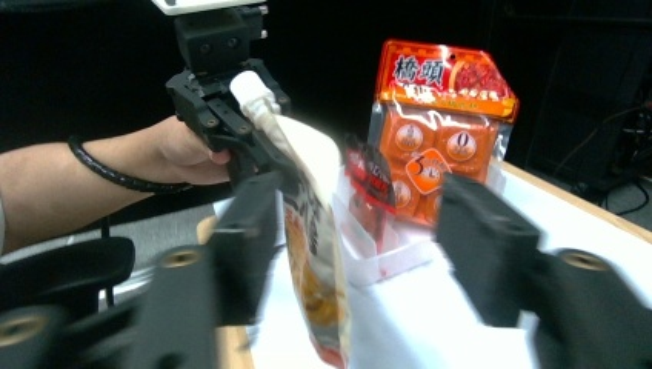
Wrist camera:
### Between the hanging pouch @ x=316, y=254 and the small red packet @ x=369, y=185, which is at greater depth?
small red packet

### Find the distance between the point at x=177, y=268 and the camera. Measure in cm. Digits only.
7.0

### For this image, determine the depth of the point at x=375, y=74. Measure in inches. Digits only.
51.1

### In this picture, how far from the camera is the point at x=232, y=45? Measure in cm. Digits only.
22.6

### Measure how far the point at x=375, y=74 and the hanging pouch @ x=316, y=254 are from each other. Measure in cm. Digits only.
124.8

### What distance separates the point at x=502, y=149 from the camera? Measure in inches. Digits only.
17.0

